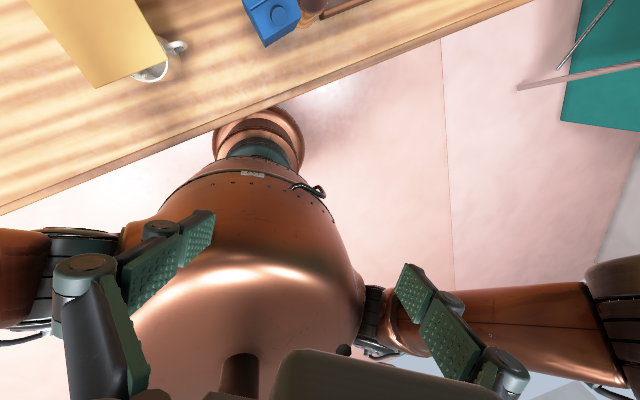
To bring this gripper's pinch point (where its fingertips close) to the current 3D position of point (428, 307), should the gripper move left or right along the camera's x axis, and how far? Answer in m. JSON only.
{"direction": "right", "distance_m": 0.074}

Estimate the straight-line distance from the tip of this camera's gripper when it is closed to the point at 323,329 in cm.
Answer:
23.2

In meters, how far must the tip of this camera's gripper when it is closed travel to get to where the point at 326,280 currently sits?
0.169

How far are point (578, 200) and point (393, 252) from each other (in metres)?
1.971

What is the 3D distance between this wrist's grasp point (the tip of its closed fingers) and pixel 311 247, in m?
0.162

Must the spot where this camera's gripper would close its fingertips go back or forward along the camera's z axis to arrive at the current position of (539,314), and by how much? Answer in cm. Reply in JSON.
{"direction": "forward", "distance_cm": 3.8}

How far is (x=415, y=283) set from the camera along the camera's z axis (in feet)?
0.501

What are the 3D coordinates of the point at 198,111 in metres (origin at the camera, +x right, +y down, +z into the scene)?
(-0.337, -0.245, 0.644)

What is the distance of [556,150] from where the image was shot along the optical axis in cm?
197.0

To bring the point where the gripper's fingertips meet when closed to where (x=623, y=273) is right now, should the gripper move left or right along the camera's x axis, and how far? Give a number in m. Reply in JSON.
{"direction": "right", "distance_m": 0.219}

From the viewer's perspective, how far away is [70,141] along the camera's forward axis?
0.617m

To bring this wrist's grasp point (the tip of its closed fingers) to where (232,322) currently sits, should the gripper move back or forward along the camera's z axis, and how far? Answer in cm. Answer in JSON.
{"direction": "forward", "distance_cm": 12.9}

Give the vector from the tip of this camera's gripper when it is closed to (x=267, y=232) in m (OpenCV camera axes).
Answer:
(-0.062, 0.005, 0.140)

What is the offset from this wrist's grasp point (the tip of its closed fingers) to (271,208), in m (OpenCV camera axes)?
(-0.067, -0.025, 0.187)

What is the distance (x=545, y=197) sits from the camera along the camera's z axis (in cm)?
220.9

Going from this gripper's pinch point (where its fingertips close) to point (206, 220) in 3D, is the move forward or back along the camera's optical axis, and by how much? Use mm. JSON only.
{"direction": "back", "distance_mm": 23}

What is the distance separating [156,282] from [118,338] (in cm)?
4.8

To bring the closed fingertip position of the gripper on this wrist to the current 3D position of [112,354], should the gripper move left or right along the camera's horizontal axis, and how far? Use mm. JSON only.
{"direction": "left", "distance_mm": 45}

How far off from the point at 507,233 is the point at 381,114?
1912mm

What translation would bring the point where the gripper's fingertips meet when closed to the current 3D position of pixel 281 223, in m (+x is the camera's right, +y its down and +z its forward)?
(-0.048, -0.005, 0.165)
